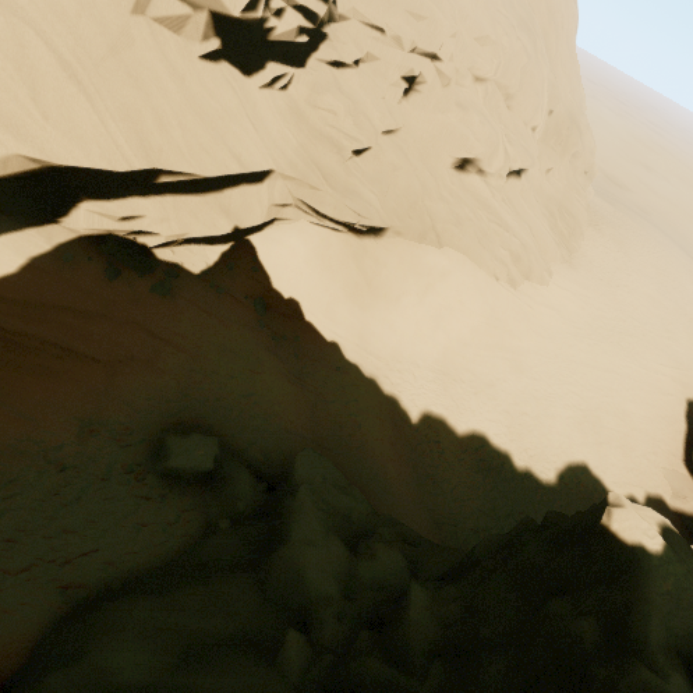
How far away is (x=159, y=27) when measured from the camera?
12.8 metres

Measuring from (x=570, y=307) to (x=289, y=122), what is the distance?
2218 cm

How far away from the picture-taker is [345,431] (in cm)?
1822

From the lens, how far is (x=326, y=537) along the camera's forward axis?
1178 cm

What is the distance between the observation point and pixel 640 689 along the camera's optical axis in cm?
655

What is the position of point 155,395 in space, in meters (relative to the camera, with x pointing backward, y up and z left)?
(-14.20, -1.48, 5.78)

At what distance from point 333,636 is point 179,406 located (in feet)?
26.5

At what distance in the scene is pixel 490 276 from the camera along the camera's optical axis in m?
25.7

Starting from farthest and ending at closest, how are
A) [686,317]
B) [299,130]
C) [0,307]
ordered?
[686,317]
[299,130]
[0,307]

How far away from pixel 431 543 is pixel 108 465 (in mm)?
9119

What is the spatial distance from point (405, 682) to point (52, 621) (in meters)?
7.26

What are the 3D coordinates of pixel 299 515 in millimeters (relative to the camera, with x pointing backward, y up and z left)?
(-12056, -4449, 1210)

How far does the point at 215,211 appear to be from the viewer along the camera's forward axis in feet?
54.4

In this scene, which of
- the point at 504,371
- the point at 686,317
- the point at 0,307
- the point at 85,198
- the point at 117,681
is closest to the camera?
the point at 117,681

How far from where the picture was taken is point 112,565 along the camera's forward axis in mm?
10971

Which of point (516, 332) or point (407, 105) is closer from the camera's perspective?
point (407, 105)

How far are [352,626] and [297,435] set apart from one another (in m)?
7.18

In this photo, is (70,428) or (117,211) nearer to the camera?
(70,428)

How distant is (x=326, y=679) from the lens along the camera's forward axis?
922 centimetres

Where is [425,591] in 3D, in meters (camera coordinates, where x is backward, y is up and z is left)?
(-9.45, -5.17, -1.70)

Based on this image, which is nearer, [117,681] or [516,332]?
[117,681]

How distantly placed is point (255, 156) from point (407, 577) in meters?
14.2

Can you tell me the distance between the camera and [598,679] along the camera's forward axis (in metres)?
7.05
